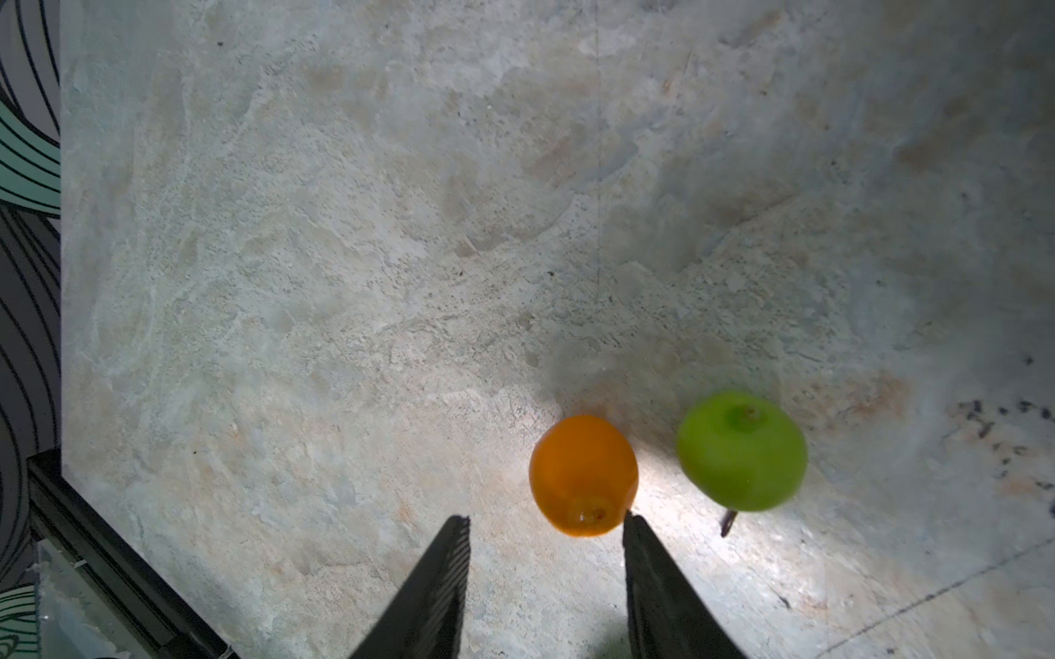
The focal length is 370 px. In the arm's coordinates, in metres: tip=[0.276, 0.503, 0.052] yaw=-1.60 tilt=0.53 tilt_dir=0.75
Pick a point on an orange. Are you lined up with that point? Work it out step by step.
Orange: at (583, 473)
Where the gripper would land: (554, 511)
Error right in the picture: about 0.009 m
Error up in the picture: about 0.011 m
Picture right, in the arm's axes = (cos(yaw), sin(yaw)) = (cos(-1.60), sin(-1.60)) = (-0.029, -1.000)
Picture up, in the arm's axes = (-sin(yaw), cos(yaw)) = (1.000, -0.029)
Move = error right * picture right + error up * picture up = 0.009 * (-0.029, -1.000) + 0.011 * (1.000, -0.029) = (0.011, -0.009) m
Target = tip + move = (0.276, 0.503) + (0.011, -0.009) = (0.287, 0.494) m
Distance to move = sqrt(0.011^2 + (-0.009)^2) = 0.014 m
Lined up (within 0.02 m)? 0.014 < 0.02, so yes
